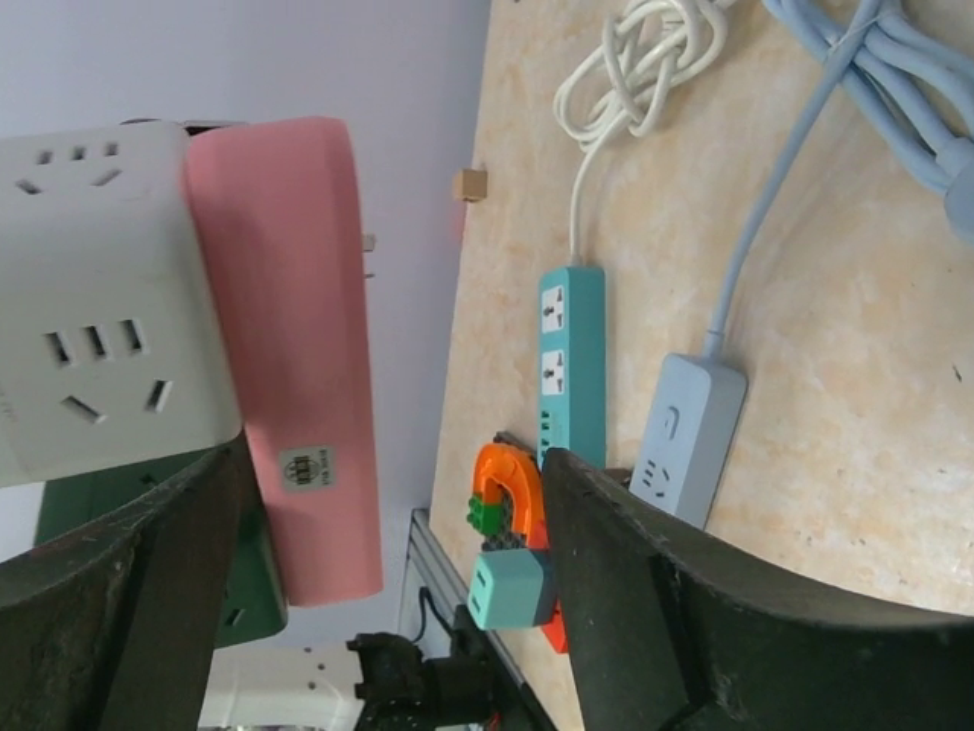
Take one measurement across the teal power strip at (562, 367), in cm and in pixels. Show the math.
Actual span ≈ 5.1 cm
Opposite edges: (539, 367), (604, 367)
Span in the image = 604 − 539 = 65 px
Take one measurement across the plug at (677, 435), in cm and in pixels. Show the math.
Actual span ≈ 4.6 cm
Opposite edges: (646, 427), (728, 450)
Span in the image = √((728 − 646)² + (450 − 427)²) = 85 px
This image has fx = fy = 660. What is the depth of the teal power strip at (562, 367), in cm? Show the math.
Distance = focal length × actual span ÷ span in the image = 660 × 5.1 ÷ 65 = 51.8 cm
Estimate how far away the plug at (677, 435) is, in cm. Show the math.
Distance = focal length × actual span ÷ span in the image = 660 × 4.6 ÷ 85 = 35.7 cm
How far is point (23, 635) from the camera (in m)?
0.063
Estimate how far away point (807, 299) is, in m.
0.327
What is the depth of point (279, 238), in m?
0.122
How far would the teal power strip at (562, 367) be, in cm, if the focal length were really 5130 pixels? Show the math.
Distance = focal length × actual span ÷ span in the image = 5130 × 5.1 ÷ 65 = 402.5 cm
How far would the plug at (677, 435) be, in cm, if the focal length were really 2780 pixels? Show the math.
Distance = focal length × actual span ÷ span in the image = 2780 × 4.6 ÷ 85 = 150.4 cm
